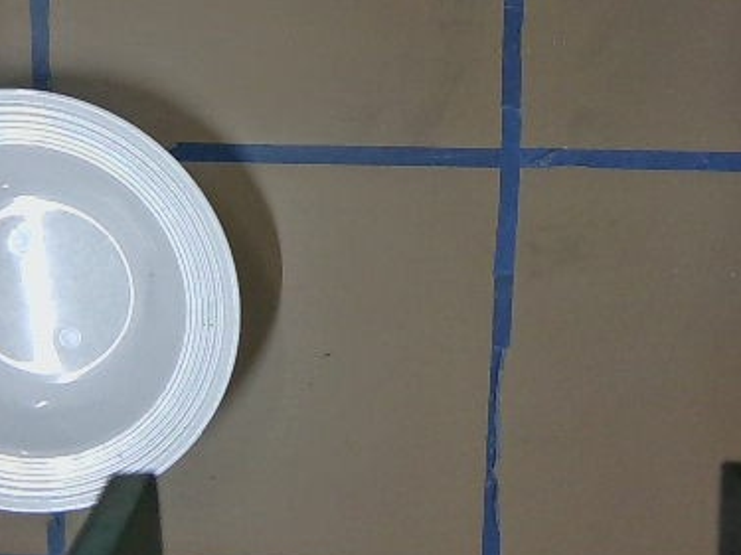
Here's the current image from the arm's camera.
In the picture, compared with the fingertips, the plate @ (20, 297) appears higher.
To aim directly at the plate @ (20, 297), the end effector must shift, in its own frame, down.
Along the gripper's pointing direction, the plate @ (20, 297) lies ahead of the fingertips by 330 mm.
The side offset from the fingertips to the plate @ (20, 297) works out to 199 mm to the left.
